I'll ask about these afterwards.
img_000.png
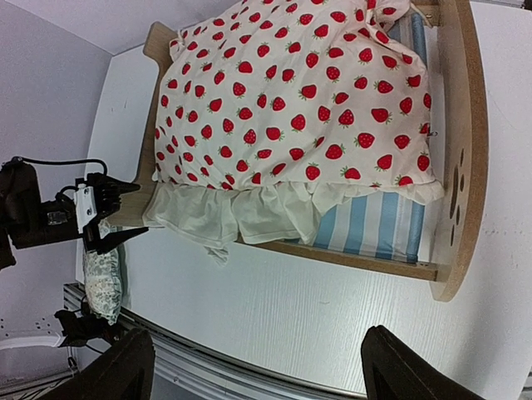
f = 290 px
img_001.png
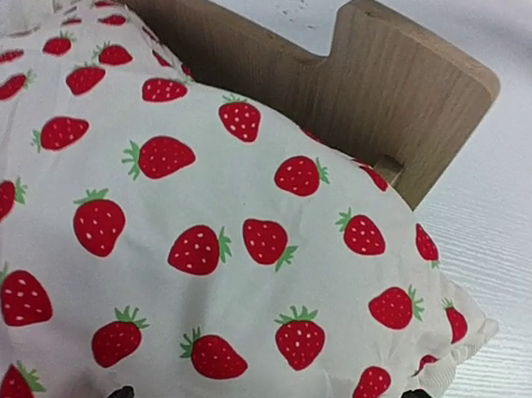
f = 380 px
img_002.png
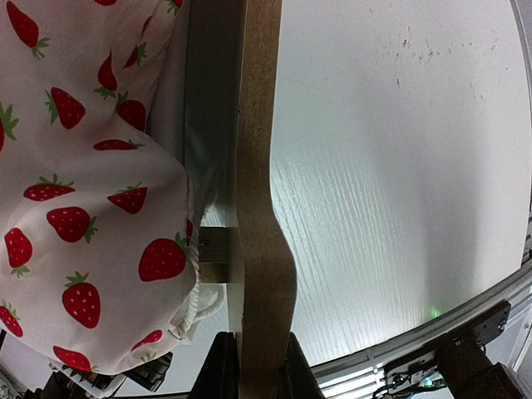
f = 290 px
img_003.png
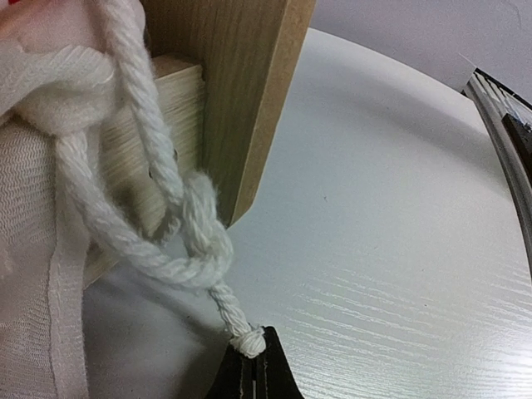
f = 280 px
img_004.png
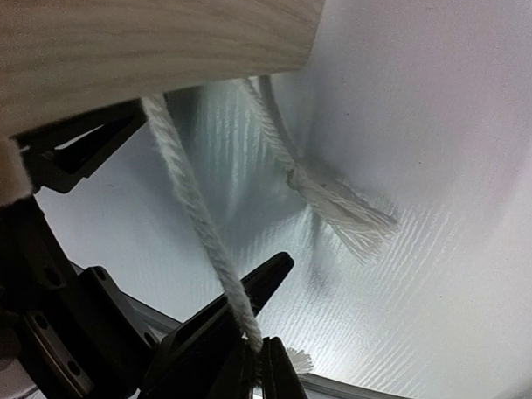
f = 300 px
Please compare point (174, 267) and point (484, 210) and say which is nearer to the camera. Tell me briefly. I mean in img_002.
That's point (174, 267).
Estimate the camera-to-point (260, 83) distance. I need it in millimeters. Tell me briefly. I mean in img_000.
324 mm, roughly.
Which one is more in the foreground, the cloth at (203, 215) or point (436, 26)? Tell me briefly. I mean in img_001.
The cloth at (203, 215).
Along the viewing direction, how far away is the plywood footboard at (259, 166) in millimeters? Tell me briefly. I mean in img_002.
It's about 90 mm away.
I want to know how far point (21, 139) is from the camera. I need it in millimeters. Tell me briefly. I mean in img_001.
Roughly 115 mm from the viewpoint.
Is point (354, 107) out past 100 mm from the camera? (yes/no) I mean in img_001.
Yes.
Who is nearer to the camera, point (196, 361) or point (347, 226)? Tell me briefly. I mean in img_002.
Point (347, 226) is closer to the camera.
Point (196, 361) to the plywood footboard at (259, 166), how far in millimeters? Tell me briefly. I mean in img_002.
The distance is about 279 mm.
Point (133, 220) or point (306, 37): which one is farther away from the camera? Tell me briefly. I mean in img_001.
Point (306, 37), by depth.
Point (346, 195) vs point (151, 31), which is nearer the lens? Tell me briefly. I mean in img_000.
I'd say point (346, 195).
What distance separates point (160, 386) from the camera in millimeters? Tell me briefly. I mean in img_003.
83 mm from the camera.
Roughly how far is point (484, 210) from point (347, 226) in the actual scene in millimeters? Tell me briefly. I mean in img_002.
Estimated: 161 mm.
